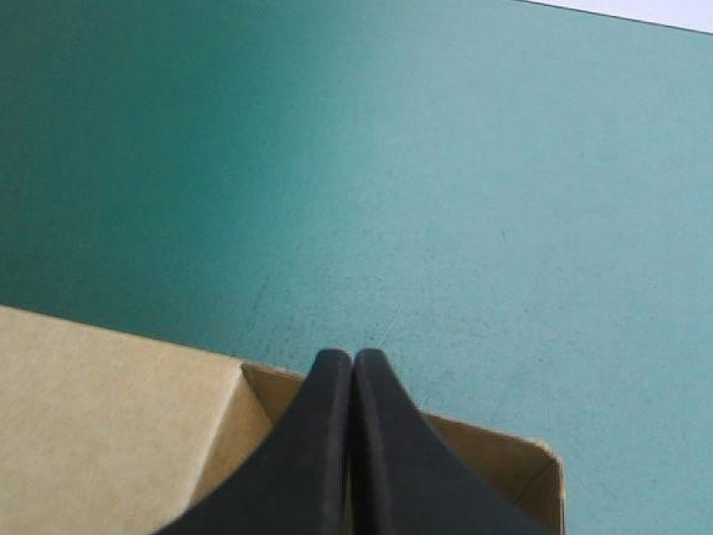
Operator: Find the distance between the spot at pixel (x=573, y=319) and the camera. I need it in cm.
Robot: 40.0
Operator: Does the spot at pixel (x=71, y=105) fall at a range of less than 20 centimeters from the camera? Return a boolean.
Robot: False
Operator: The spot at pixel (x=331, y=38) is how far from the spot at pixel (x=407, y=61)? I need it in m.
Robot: 0.066
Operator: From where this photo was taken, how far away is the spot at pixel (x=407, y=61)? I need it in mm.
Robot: 478
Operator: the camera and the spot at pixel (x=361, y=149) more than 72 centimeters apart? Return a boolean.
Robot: False
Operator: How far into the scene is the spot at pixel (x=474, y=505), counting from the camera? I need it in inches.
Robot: 2.8
